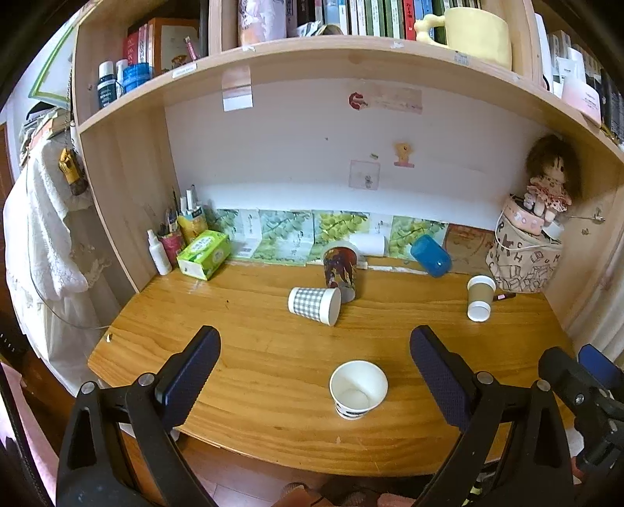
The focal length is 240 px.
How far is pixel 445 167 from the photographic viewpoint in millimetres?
483

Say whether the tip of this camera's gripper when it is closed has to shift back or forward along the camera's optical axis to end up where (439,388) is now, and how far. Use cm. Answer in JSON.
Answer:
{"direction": "back", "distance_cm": 5.5}

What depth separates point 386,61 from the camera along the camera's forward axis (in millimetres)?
237

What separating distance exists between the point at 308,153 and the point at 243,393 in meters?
0.522

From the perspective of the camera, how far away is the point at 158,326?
0.439m

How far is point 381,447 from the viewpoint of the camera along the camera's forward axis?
25.6 cm

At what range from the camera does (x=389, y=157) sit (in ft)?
1.652

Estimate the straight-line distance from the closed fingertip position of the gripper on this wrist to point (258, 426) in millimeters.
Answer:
278

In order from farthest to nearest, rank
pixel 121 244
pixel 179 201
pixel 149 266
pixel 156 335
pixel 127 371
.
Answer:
pixel 179 201 > pixel 149 266 > pixel 121 244 > pixel 156 335 > pixel 127 371

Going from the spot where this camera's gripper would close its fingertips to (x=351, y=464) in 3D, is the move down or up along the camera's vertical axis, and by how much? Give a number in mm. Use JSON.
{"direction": "down", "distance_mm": 246}

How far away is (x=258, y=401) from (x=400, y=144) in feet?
1.925

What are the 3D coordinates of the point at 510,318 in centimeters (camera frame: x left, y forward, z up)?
(-46.7, 41.2, -13.6)

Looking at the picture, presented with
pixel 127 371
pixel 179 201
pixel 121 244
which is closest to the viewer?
pixel 127 371

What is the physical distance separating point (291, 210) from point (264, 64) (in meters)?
0.406

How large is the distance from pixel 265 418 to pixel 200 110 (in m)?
0.703

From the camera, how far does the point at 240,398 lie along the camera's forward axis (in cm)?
32.6

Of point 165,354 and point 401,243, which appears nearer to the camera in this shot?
point 165,354

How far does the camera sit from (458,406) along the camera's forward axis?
6.0 centimetres

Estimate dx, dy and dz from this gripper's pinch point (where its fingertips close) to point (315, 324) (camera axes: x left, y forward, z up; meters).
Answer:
(-0.006, 0.321, -0.087)

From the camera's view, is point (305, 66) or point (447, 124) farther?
point (447, 124)

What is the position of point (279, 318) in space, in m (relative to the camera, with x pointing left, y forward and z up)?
(0.067, 0.465, -0.114)

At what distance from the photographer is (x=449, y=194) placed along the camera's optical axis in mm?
518

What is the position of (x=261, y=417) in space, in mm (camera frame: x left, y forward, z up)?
(78, 303, -237)

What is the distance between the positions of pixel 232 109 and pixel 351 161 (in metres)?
0.328

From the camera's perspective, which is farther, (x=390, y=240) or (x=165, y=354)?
(x=390, y=240)

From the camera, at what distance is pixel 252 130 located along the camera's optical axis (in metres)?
0.518

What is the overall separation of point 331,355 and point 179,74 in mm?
492
